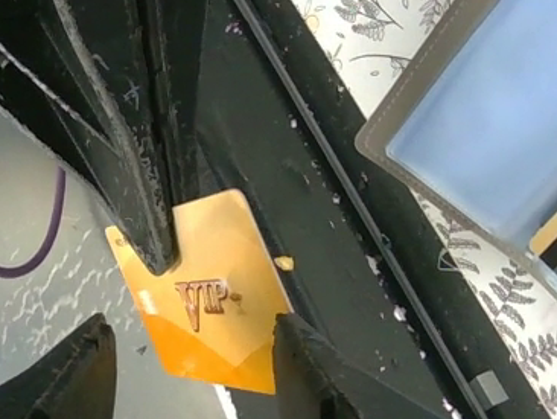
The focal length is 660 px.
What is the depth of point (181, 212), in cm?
17.0
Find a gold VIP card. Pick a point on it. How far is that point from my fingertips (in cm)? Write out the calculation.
Where the fingertips would meet: pixel (194, 320), depth ≈ 14.9 cm
Gold VIP card: pixel (212, 303), depth ≈ 17.2 cm
Forward = object depth − fingertip depth = 17.2 − 14.9 = 2.3 cm
Right of the fingertips ≈ 0.4 cm
Down from the fingertips ≈ -0.1 cm
Total distance = √(forward² + right² + down²) = √(2.3² + 0.4² + (-0.1)²) = 2.3 cm
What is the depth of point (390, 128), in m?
0.257
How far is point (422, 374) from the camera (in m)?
0.288
